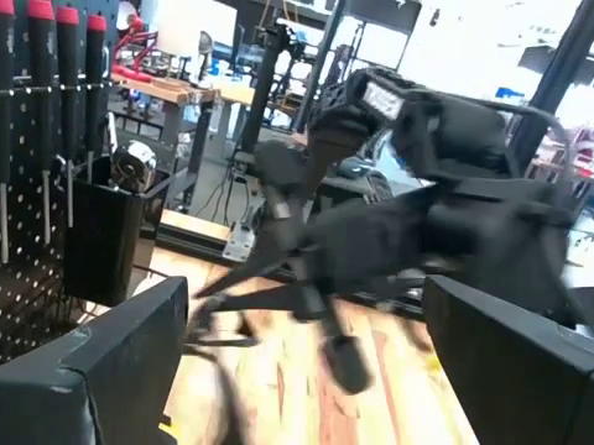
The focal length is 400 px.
Prompt: In this image, is the small black cup holder at (108, 241) over 20 cm away from the camera?
A: Yes B: No
Response: A

Prompt: Figure out whether the spot at pixel (36, 371) or the spot at pixel (493, 43) is nearer the camera.
A: the spot at pixel (36, 371) B: the spot at pixel (493, 43)
Response: A

Prompt: What's the depth of the spot at pixel (261, 273) in this frame?
A: 16.8 cm B: 28.4 cm C: 48.0 cm D: 9.9 cm
Response: B

